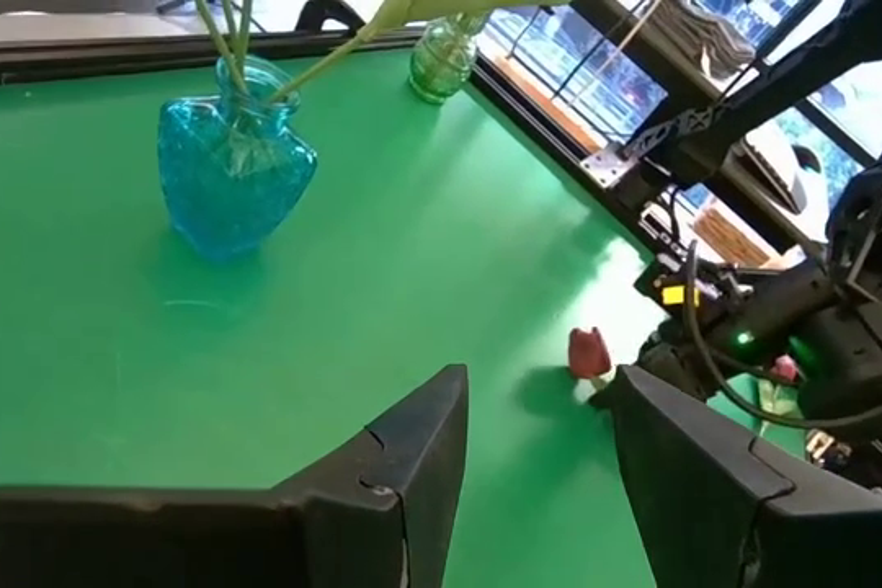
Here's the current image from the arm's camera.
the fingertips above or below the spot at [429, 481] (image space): above
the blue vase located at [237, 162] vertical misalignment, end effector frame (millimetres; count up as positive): 26
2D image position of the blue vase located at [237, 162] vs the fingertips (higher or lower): higher
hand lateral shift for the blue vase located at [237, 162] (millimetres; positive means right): -149
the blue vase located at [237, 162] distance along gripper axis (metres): 0.215
